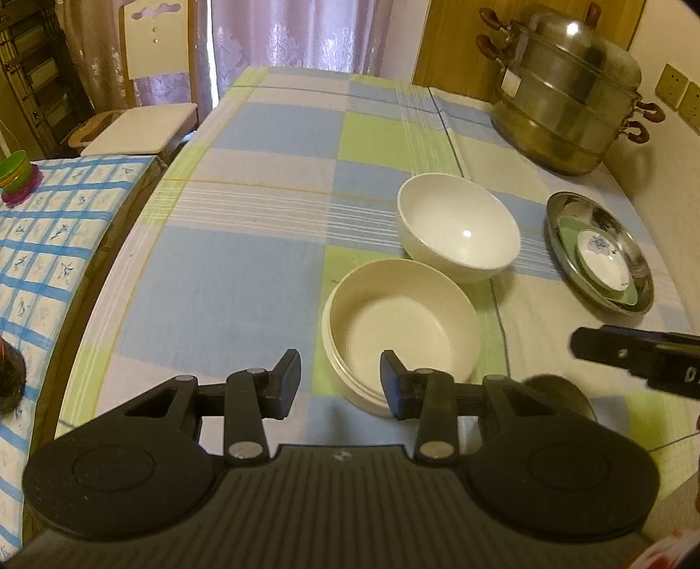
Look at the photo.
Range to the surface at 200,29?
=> Around 42.5 in
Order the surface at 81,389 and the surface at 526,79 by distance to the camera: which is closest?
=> The surface at 81,389
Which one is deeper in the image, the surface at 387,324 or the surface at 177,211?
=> The surface at 177,211
